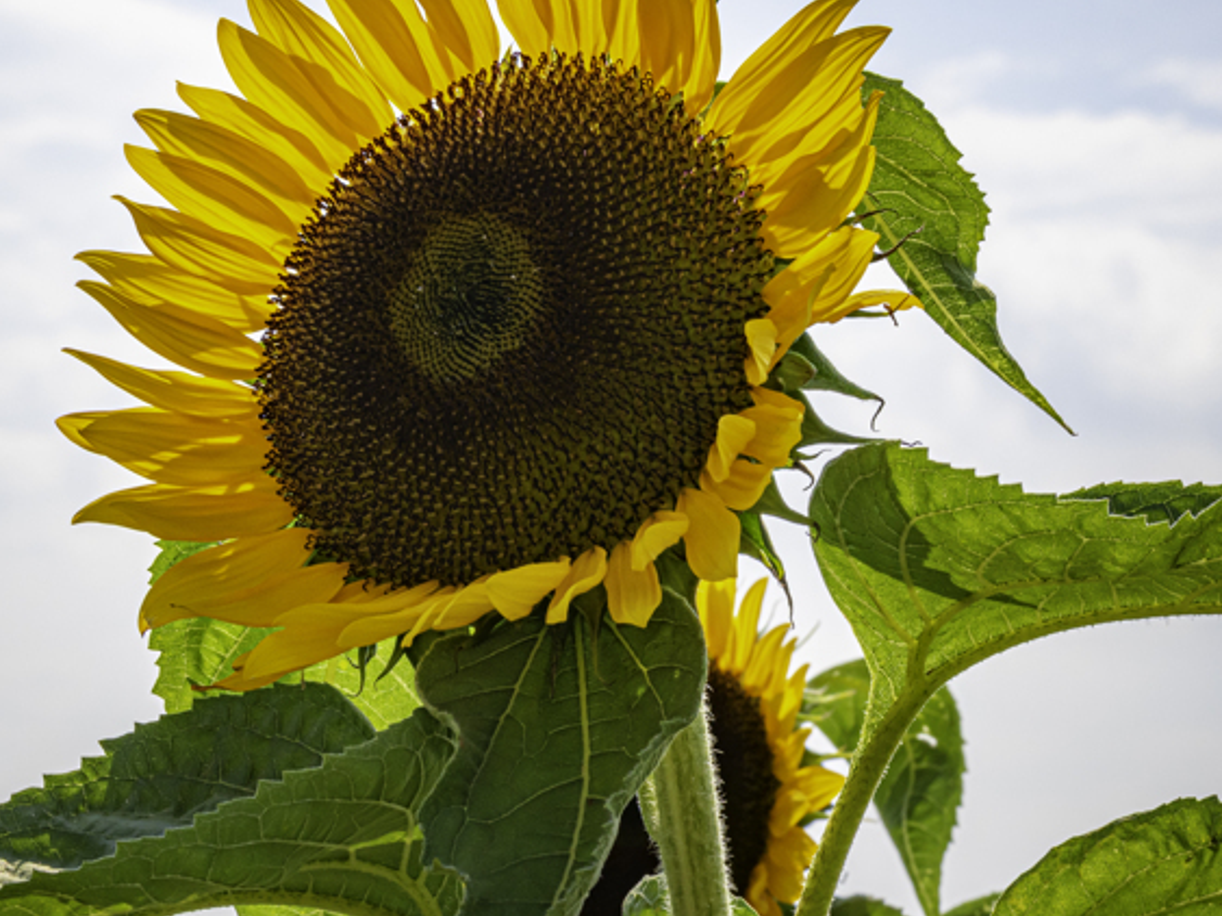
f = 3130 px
The dark brown seed disk located at x=513, y=324 width? Answer in cm. Round it. Number only.
=> 16
Where along the depth axis is the sunflower located at x=480, y=272, counting from the camera? Answer in cm. Round it. Number only.
=> 87
